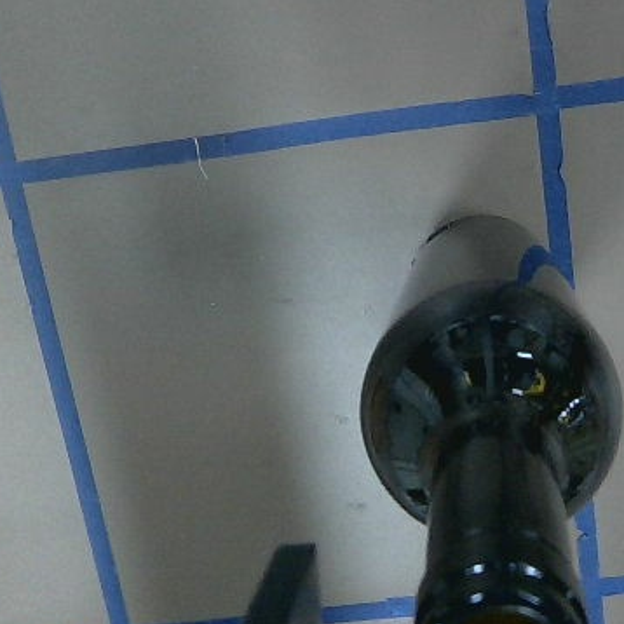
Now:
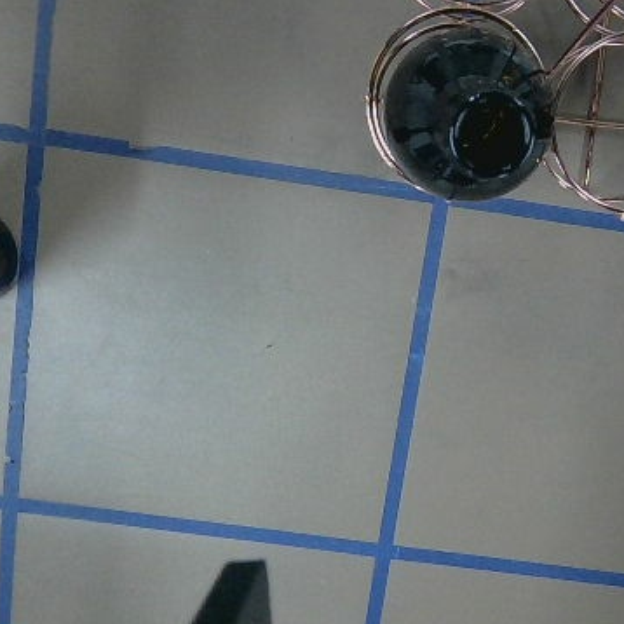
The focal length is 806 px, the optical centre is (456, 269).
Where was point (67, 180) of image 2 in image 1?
[595, 149]
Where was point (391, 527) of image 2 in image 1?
out of view
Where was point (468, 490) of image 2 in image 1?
out of view
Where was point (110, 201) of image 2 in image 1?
out of view
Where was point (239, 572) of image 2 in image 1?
on the gripper
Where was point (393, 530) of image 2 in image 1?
out of view
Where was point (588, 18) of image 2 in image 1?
out of view
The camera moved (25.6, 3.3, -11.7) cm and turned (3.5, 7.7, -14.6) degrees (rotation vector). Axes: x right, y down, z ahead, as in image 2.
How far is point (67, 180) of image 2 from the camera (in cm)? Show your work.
In image 1: (595, 149)
Lens distortion: small
Corrected for the turn = (595, 149) rotated by (-3.5, -7.7, 14.6) degrees = (505, 224)
Disparity in x = 505 - 67 = 438 px
Pixels from centre = 505 - 456 = 49 px
Depth = (focal length * move right - pixels from centre * move ahead) / disparity = (806 * 25.6 - 49 * (-11.7)) / 438 = (20633.6 - (-573.3)) / 438 = 21206.9 / 438 = 48.4 cm
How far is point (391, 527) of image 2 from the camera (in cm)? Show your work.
In image 1: out of view, so can't triangulate
Depth ≈ 53.0 cm
